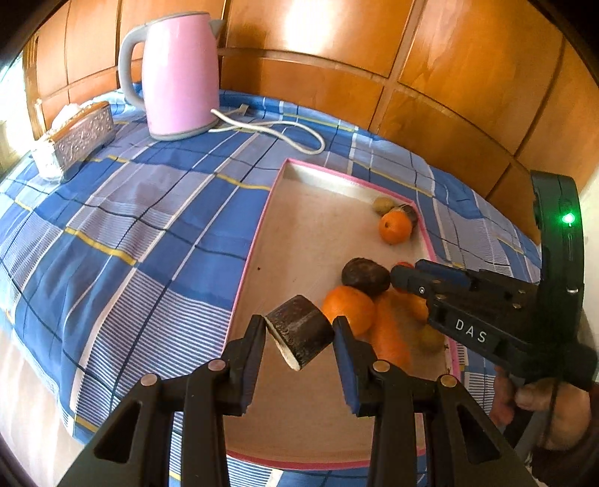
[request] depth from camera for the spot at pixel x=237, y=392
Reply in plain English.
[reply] The depth is 6.8 cm.
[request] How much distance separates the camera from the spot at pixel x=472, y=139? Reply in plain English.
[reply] The camera is 36.7 cm from the spot at pixel x=472, y=139.
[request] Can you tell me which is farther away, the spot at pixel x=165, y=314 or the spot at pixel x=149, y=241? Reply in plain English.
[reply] Looks like the spot at pixel x=149, y=241.
